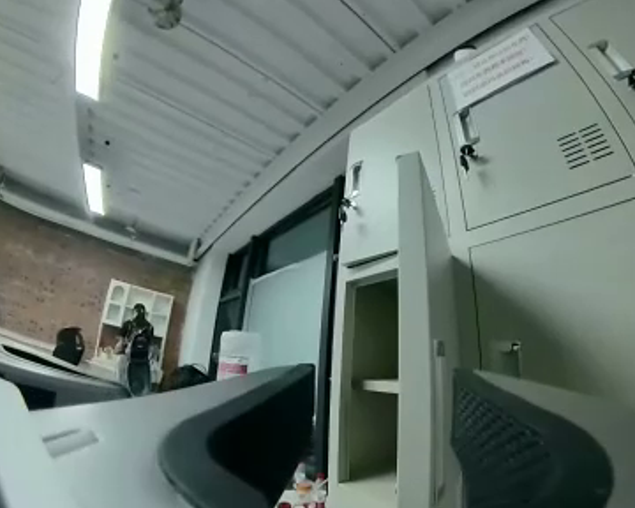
Prompt: Is the distance from the camera to point (138, 175) smaller than the distance from the camera to point (212, 364)?
[A] Yes [B] No
Response: [A] Yes

Prompt: Of the two, point (203, 41) and point (378, 240), which one is farther back?
[A] point (378, 240) [B] point (203, 41)
Response: [B] point (203, 41)

Prompt: What distance is point (281, 108) from the camera at?
[A] 3.7 m [B] 1.0 m [C] 2.0 m
Response: [C] 2.0 m

Prompt: depth from camera for point (193, 71)
[A] 1.7 m [B] 1.0 m
Response: [A] 1.7 m

Prompt: Measure the straight-line distance from point (378, 240) to point (281, 108).
[A] 1.9 m [B] 3.4 m [C] 11.3 m [D] 6.2 m
Response: [A] 1.9 m

